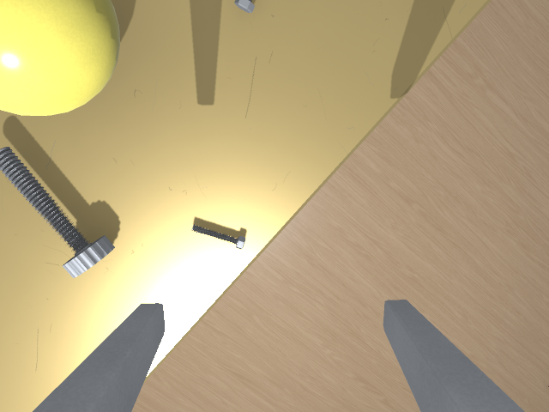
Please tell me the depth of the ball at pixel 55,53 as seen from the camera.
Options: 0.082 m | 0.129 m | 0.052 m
0.129 m
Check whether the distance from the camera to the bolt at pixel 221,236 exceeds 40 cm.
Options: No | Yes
No
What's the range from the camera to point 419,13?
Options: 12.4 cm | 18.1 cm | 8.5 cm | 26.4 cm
18.1 cm
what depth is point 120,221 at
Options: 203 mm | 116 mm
203 mm
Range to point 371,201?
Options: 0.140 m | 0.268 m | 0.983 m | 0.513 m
0.983 m
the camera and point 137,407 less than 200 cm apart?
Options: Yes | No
Yes
